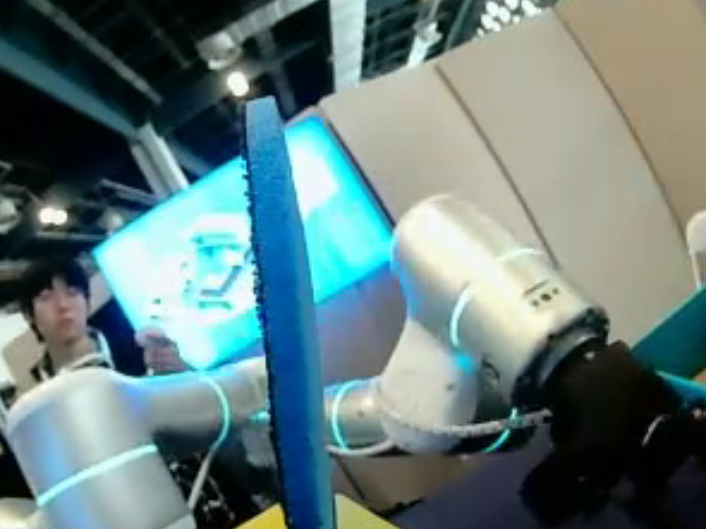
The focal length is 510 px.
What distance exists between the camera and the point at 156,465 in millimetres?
375

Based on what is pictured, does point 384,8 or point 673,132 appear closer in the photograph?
point 673,132

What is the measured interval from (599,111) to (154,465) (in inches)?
103.00

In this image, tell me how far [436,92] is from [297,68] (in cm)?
465.4

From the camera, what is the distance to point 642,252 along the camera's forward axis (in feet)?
7.650

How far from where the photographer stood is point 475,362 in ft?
1.182

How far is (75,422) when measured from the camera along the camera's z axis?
348 millimetres

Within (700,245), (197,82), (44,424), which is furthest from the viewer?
(197,82)

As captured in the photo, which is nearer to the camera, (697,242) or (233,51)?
(697,242)

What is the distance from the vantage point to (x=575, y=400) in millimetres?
279

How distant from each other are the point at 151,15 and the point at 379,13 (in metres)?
2.749

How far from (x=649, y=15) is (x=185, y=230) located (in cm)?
220.5

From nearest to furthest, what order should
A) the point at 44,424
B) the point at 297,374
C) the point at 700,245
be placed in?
the point at 297,374, the point at 44,424, the point at 700,245

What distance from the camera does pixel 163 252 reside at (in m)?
1.840

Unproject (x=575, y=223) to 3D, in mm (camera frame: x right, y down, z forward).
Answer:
(1094, -217, 2310)

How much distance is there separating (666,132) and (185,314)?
2.361 meters

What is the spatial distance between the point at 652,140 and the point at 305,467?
2.731 metres

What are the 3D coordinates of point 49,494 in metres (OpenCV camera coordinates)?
(-0.243, 0.180, 0.320)

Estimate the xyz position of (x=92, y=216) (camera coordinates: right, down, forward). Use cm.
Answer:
(-335.1, -68.3, 589.7)

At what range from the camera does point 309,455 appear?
0.258 feet

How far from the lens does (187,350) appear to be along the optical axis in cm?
183.8

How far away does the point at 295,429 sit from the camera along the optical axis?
0.256 ft

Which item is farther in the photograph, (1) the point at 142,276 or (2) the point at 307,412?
(1) the point at 142,276
